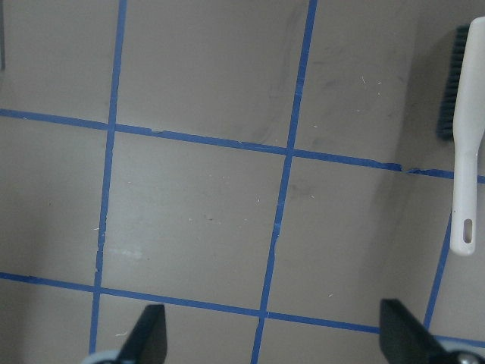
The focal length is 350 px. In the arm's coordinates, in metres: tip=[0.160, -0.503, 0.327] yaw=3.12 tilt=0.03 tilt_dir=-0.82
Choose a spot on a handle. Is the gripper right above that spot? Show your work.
Handle: at (464, 215)
Spot straight below the gripper: (259, 204)
Offset right in the picture ≈ 0.233 m
Offset up in the picture ≈ -0.007 m
Picture right, in the arm's axes = (cos(yaw), sin(yaw)) = (cos(3.12), sin(3.12)) = (-1.000, 0.022)
Picture up, in the arm's axes = (-sin(yaw), cos(yaw)) = (-0.022, -1.000)
Move = offset right * picture right + offset up * picture up = 0.233 * (-1.000, 0.022) + (-0.007) * (-0.022, -1.000) = (-0.233, 0.012) m
New position = tip + move = (0.160, -0.503) + (-0.233, 0.012) = (-0.073, -0.491) m
Length of the move = sqrt((-0.233)^2 + 0.012^2) = 0.233 m
Lined up (within 0.02 m)? 0.233 >= 0.02, so no
